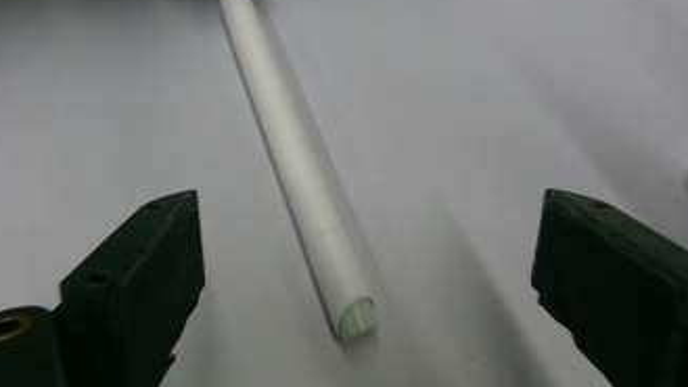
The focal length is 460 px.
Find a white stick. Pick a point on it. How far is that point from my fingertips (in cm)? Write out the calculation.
Where the fingertips would meet: pixel (363, 212), depth ≈ 11.2 cm
White stick: pixel (335, 264), depth ≈ 12.8 cm
Ahead = object depth − fingertip depth = 12.8 − 11.2 = 1.6 cm
Right of the fingertips ≈ -0.7 cm
Down from the fingertips ≈ 1.6 cm
Total distance = √(ahead² + right² + down²) = √(1.6² + (-0.7)² + 1.6²) = 2.4 cm
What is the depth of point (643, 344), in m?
0.07
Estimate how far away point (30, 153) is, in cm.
16.2
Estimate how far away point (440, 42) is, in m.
0.17
